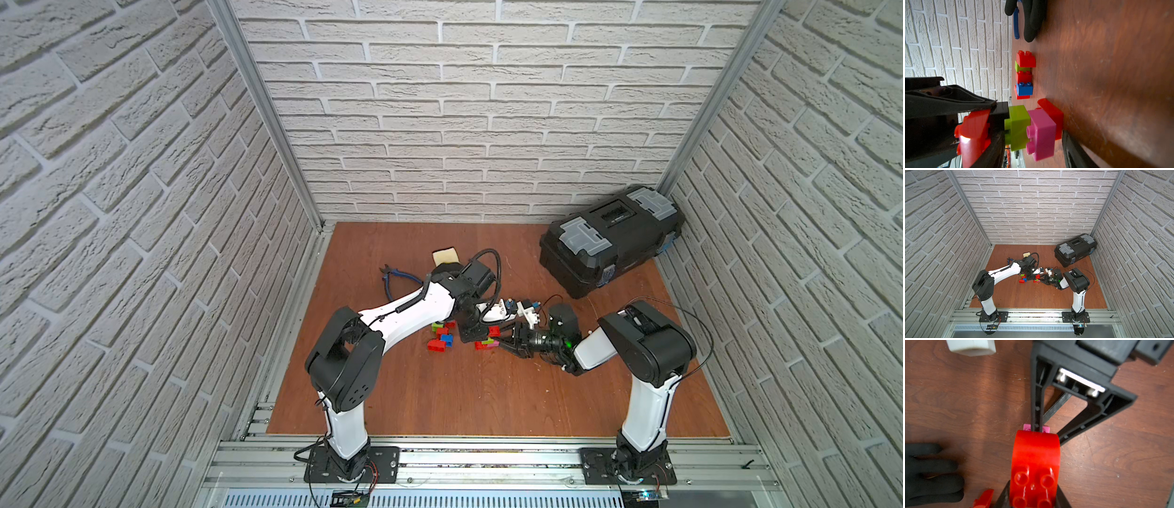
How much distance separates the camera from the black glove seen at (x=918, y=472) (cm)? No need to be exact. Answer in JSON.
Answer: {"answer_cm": 15}
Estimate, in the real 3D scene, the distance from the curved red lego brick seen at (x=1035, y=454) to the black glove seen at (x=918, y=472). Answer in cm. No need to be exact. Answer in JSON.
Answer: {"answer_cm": 20}
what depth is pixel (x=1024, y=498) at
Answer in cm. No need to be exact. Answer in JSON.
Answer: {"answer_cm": 6}
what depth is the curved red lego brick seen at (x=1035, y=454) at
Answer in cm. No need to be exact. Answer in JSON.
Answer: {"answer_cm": 7}
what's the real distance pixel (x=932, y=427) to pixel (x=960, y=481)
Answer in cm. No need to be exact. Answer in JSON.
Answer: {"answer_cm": 10}
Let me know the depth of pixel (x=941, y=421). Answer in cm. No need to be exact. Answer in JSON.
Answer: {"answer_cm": 16}
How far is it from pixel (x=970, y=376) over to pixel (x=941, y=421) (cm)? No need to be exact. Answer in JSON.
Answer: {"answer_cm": 8}
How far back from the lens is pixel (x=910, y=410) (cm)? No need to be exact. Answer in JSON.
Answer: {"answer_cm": 16}
